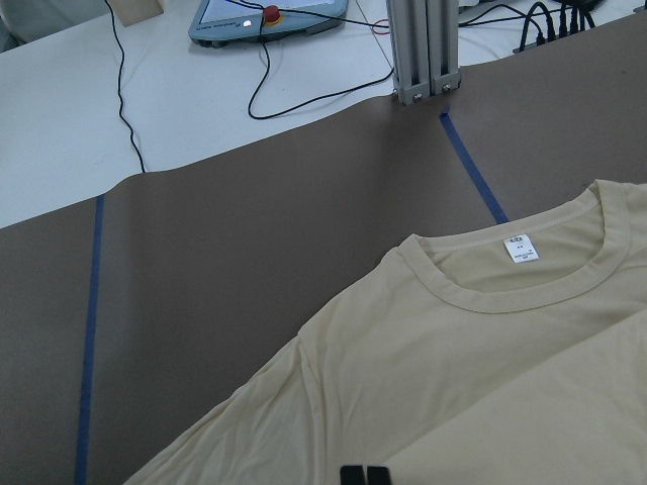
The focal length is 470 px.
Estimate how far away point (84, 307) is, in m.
0.47
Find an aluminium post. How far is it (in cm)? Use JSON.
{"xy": [426, 51], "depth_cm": 46.3}
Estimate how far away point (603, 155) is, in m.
0.42
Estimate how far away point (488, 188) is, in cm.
43.3
